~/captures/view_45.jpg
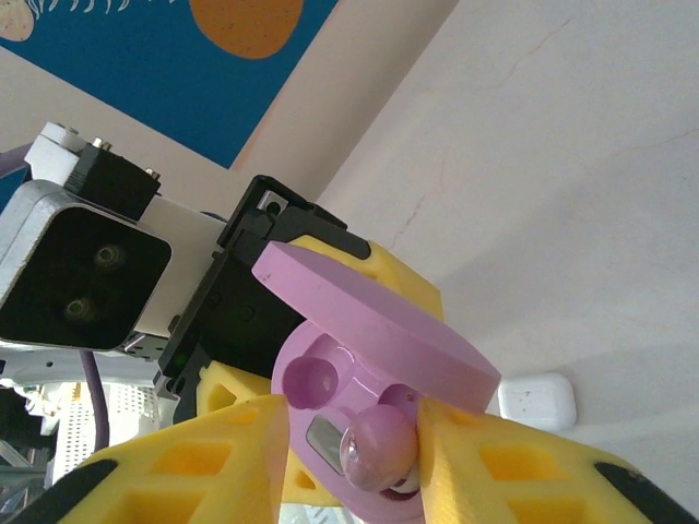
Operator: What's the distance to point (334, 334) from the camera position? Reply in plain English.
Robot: Maybe 7.6 centimeters.
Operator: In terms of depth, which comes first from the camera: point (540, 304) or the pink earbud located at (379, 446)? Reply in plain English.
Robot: Should be the pink earbud located at (379, 446).
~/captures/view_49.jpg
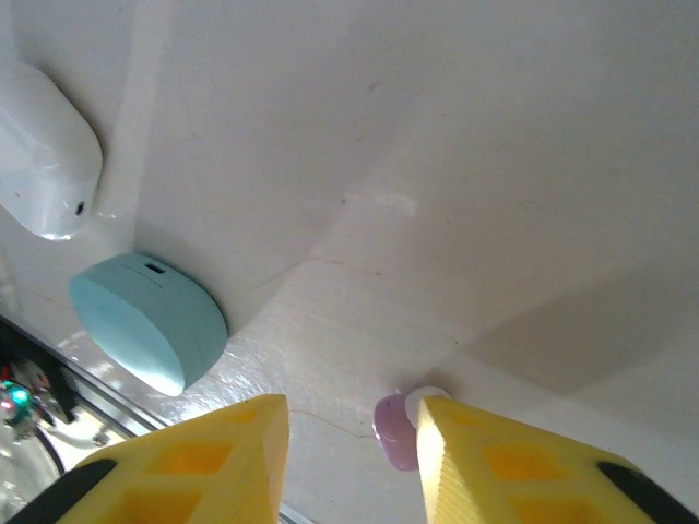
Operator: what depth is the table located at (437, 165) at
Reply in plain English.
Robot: Approximately 8.5 centimeters.
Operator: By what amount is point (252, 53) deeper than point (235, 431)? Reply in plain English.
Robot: Just about 2.2 centimeters.
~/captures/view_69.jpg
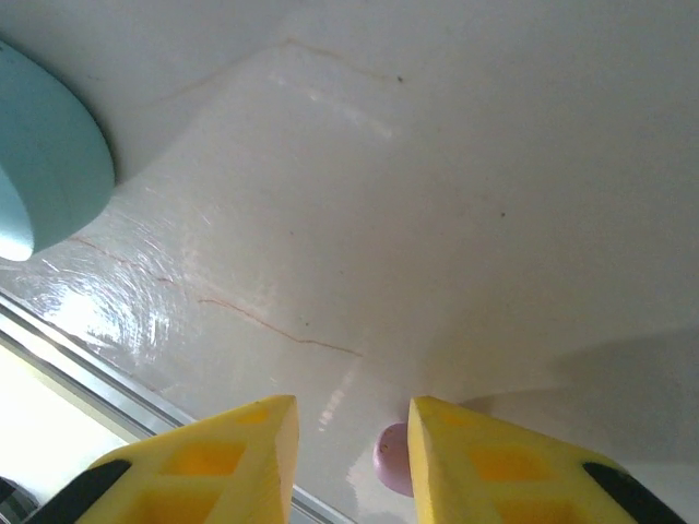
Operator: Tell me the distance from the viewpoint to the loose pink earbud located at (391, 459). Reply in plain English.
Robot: Roughly 9.7 centimeters.
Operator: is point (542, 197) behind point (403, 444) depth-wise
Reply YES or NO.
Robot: NO.
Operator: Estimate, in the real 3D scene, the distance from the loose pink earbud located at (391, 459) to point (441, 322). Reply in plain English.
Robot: Roughly 3.7 centimeters.
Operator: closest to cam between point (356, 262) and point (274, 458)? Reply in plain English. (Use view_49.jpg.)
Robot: That would be point (274, 458).
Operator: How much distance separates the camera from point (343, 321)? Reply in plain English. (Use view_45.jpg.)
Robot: Roughly 7.6 centimeters from the viewpoint.
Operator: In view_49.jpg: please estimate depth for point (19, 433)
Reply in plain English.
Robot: Somewhere near 35.3 centimeters.
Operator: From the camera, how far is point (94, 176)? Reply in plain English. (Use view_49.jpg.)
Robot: Point (94, 176) sits about 14.1 centimeters away.
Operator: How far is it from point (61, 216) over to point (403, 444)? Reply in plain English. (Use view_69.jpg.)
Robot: That's roughly 8.9 centimeters.
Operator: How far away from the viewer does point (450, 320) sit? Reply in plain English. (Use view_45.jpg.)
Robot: 44.7 centimeters, roughly.
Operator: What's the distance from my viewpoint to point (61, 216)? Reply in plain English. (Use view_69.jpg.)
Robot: 8.8 centimeters from the camera.
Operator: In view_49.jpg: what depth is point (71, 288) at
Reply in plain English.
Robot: Estimated at 14.9 centimeters.
